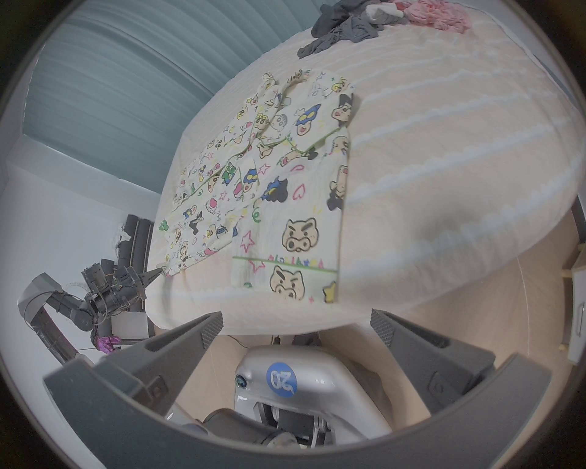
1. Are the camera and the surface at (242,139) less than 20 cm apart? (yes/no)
No.
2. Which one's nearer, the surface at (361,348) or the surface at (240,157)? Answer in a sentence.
Of the surface at (361,348) and the surface at (240,157), the lower depth value goes to the surface at (240,157).
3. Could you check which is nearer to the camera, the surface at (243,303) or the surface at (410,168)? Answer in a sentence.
Looking at the surface at (243,303) and the surface at (410,168), what sits nearer the lens is the surface at (410,168).
